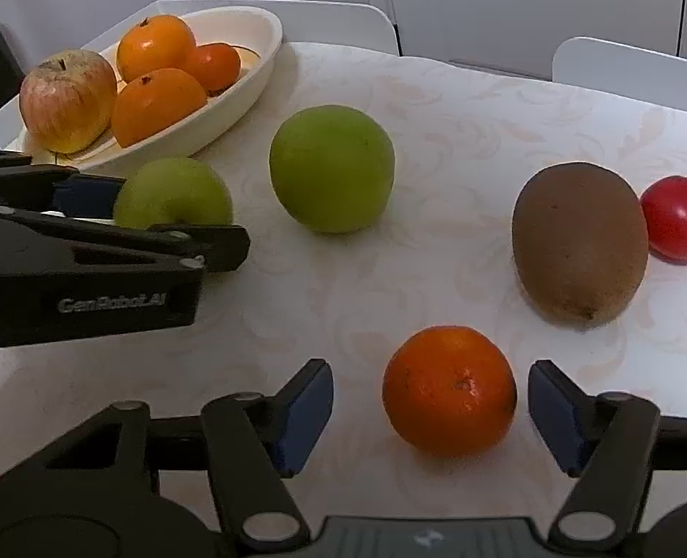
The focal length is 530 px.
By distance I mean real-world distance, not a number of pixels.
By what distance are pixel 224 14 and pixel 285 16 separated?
58mm

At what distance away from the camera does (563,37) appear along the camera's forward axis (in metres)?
1.084

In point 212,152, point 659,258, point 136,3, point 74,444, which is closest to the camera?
point 74,444

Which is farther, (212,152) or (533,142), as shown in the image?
(212,152)

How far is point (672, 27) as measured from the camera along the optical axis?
88.4 centimetres

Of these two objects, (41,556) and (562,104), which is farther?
(562,104)

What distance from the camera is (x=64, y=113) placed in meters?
0.298

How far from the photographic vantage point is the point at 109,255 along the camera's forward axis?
0.139 m

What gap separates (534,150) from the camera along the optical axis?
23.9 cm

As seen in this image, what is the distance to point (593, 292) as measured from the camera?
156 mm

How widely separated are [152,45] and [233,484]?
34.7cm

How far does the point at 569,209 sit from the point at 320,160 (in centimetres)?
9.4

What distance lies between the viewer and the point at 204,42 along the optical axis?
1.285ft

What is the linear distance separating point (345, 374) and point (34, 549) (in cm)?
14.2

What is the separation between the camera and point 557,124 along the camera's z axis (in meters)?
0.247

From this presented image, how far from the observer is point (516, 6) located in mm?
1102

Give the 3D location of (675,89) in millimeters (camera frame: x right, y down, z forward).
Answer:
(162, -93, 216)

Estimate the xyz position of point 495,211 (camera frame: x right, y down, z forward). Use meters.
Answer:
(0.064, -0.029, 0.221)

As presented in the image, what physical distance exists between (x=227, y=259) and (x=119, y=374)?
0.231 feet

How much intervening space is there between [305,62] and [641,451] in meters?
0.336

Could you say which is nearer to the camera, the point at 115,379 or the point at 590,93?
the point at 115,379

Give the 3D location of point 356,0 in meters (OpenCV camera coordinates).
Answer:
(0.014, -0.744, 1.304)

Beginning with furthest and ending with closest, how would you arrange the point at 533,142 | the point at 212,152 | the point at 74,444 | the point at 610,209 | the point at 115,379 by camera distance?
the point at 212,152 → the point at 533,142 → the point at 115,379 → the point at 610,209 → the point at 74,444
